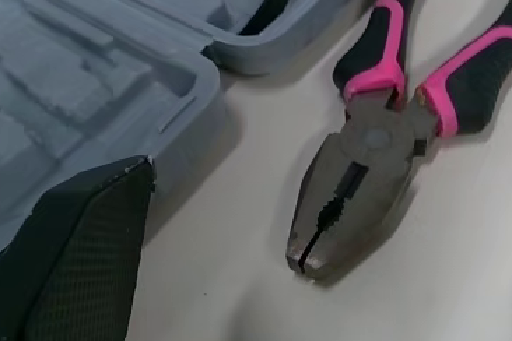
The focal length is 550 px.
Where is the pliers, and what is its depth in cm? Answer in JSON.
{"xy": [358, 173], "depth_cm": 15.5}
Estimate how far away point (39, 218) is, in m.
0.071
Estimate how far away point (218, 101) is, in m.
0.172
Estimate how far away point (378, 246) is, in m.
0.152
